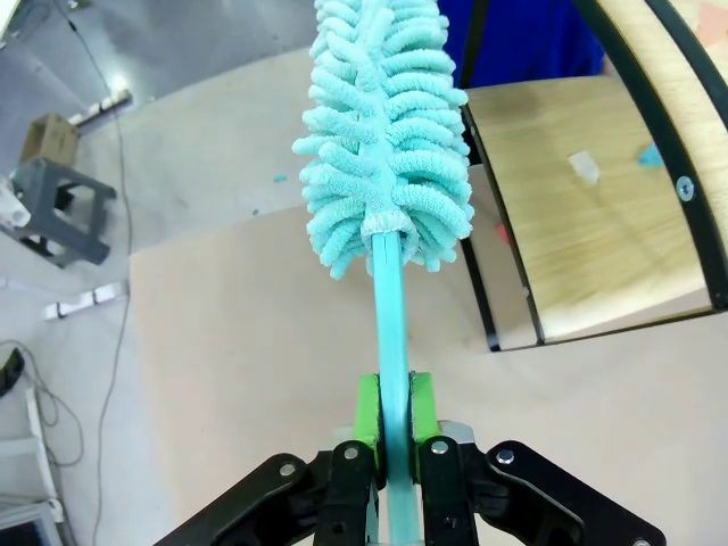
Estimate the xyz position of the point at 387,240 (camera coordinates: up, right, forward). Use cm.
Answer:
(1.3, 0.7, 13.9)

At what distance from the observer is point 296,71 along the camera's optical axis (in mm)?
1561

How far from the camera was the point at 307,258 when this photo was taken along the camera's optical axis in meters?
0.446

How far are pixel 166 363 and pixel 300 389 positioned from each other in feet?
0.539

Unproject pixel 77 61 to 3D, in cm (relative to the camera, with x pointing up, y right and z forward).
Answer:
(130.1, -172.8, 177.2)

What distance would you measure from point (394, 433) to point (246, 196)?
1444 millimetres

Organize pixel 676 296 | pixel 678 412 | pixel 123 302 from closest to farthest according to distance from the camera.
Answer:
pixel 676 296 < pixel 678 412 < pixel 123 302

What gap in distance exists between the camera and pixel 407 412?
0.136 metres

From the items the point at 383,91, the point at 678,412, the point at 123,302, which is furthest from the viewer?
the point at 123,302

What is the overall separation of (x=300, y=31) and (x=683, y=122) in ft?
6.198

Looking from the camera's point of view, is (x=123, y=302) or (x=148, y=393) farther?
(x=123, y=302)

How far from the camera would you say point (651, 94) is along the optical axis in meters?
0.100

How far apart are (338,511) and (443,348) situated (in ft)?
1.110

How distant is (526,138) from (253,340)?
0.333 m

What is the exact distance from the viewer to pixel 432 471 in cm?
10.0

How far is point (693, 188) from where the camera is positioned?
93 mm

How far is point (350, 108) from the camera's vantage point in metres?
0.144

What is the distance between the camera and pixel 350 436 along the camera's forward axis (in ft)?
0.405

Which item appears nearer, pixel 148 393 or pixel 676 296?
pixel 676 296

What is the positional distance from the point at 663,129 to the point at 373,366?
1.170 ft

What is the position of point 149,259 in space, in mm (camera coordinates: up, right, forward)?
(25, -269, 461)

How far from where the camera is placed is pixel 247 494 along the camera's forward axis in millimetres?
95
